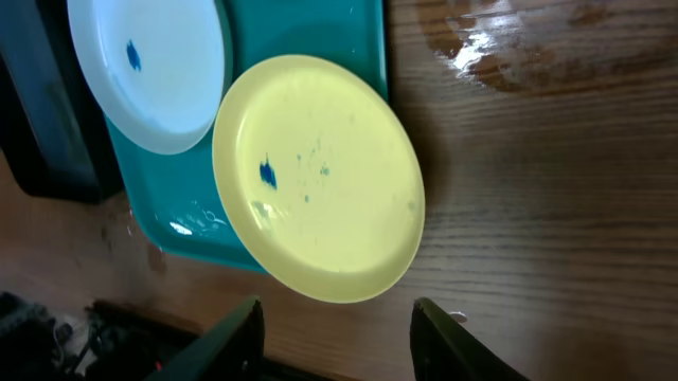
Prompt: In terms of distance to the camera, which is greater: the desk seen at (530, 213) or the point at (137, 293)?
A) the point at (137, 293)
B) the desk seen at (530, 213)
Response: A

Prompt: In terms of distance to the camera, which is greater: the point at (59, 65) or the point at (260, 84)?
A) the point at (59, 65)
B) the point at (260, 84)
Response: A

Prompt: In terms of distance to the camera, which is greater: the point at (565, 211) or the point at (28, 88)?
A) the point at (565, 211)
B) the point at (28, 88)
Response: B

Prompt: In terms of distance to the camera, which is greater: the point at (135, 305) or the point at (167, 186)?
A) the point at (167, 186)
B) the point at (135, 305)
Response: B

